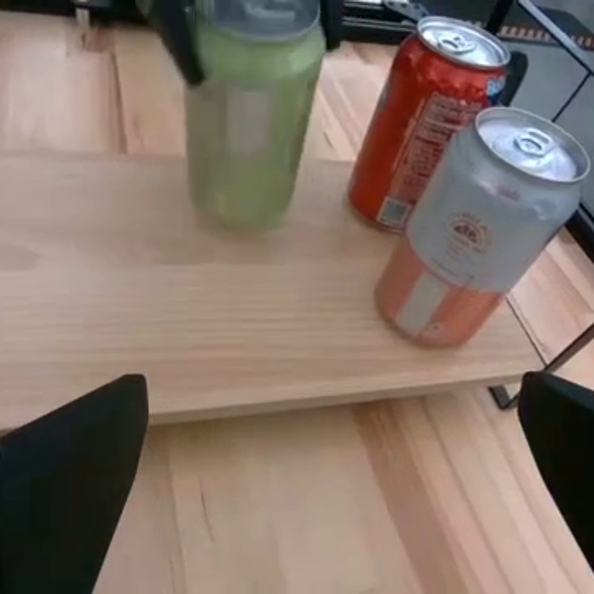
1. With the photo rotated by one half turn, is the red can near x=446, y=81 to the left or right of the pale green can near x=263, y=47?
left
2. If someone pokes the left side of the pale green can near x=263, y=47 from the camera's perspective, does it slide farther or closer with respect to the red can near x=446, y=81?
closer
